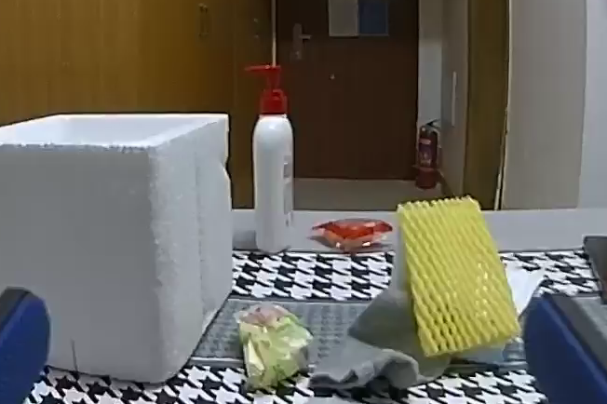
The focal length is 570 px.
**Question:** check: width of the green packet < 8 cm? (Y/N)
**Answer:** Y

